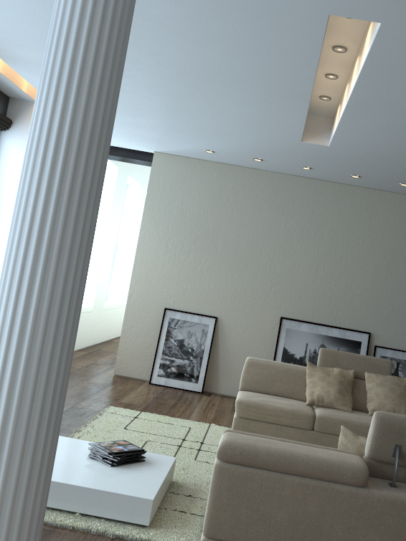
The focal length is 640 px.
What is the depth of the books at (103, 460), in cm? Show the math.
Opposite edges: (89, 452), (123, 464)
True size ~ 23.7 cm
Size in pixels = sqrt((123 - 89)**2 + (464 - 452)**2) = 36 px
Distance = focal length * true size / size in pixels = 640 * 23.7 / 36 = 421.3 cm
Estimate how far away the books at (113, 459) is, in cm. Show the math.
Opposite edges: (89, 456), (144, 460)
True size ~ 36.8 cm
Size in pixels = sqrt((144 - 89)**2 + (460 - 456)**2) = 55 px
Distance = focal length * true size / size in pixels = 640 * 36.8 / 55 = 428.2 cm
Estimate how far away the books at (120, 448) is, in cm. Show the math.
Opposite edges: (89, 445), (145, 451)
True size ~ 38.0 cm
Size in pixels = sqrt((145 - 89)**2 + (451 - 445)**2) = 56 px
Distance = focal length * true size / size in pixels = 640 * 38.0 / 56 = 434.3 cm
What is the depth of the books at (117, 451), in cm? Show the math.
Opposite edges: (91, 452), (144, 449)
True size ~ 35.5 cm
Size in pixels = sqrt((144 - 91)**2 + (452 - 449)**2) = 53 px
Distance = focal length * true size / size in pixels = 640 * 35.5 / 53 = 428.7 cm
